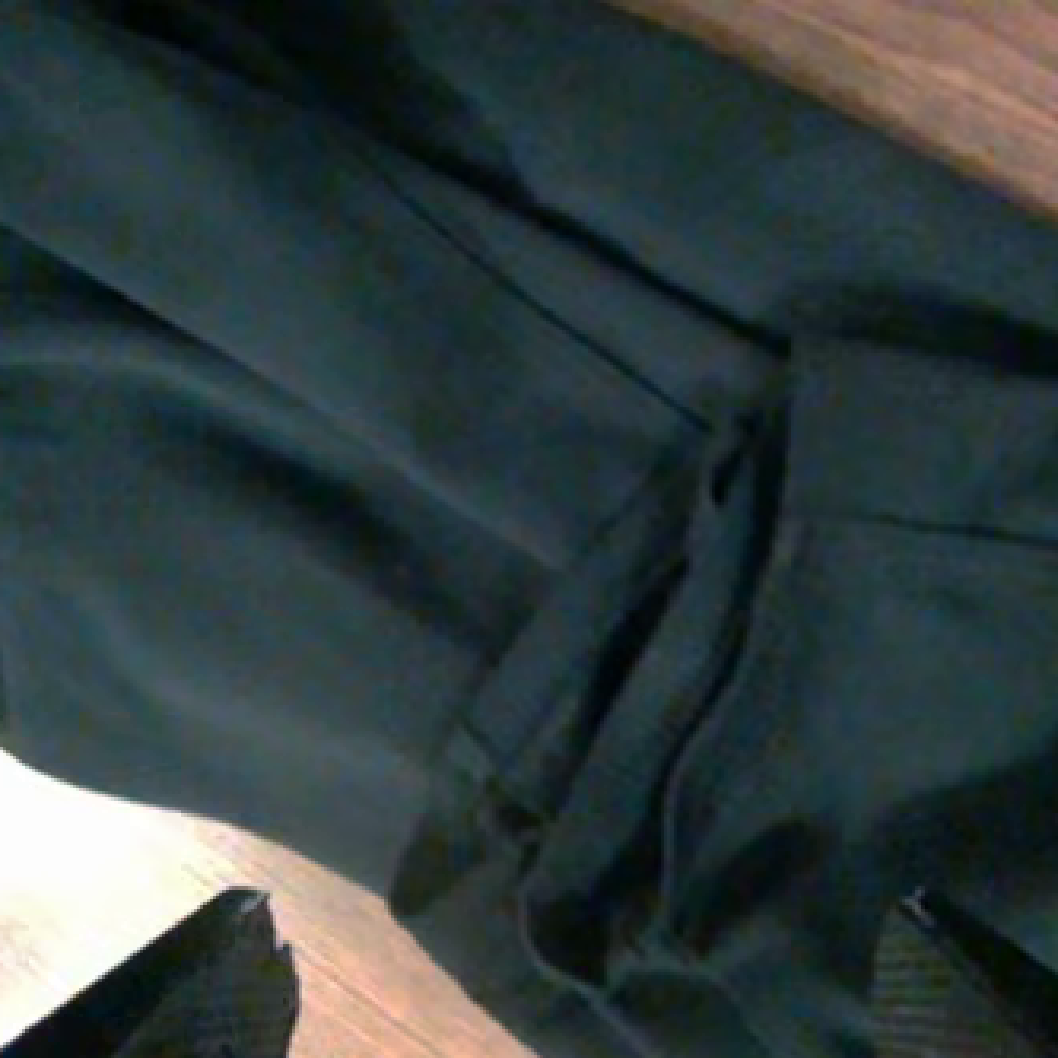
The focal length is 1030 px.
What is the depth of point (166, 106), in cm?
20.7
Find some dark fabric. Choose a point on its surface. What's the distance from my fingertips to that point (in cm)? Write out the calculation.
Where the fingertips would meet: pixel (576, 946), depth ≈ 9.5 cm
Dark fabric: pixel (519, 487), depth ≈ 20.6 cm
Ahead = object depth − fingertip depth = 20.6 − 9.5 = 11.1 cm
Right of the fingertips ≈ -1.2 cm
Down from the fingertips ≈ -5.1 cm
Distance = √(ahead² + right² + down²) = √(11.1² + (-1.2)² + (-5.1)²) = 12.3 cm
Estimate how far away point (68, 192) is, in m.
0.217
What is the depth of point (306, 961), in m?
0.254
